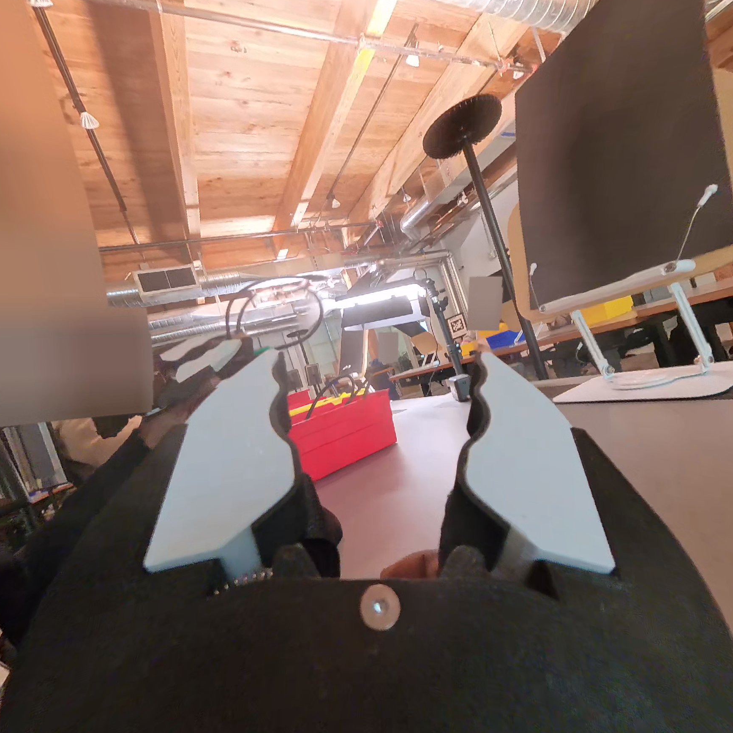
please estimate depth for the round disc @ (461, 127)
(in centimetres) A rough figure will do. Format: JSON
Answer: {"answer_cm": 171}
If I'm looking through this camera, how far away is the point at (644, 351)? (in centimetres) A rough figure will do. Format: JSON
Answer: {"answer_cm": 247}
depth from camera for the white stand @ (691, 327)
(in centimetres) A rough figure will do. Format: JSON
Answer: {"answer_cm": 45}
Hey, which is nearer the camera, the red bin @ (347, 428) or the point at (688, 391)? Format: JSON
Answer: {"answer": "point at (688, 391)"}
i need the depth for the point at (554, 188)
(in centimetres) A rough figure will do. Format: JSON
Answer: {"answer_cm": 57}
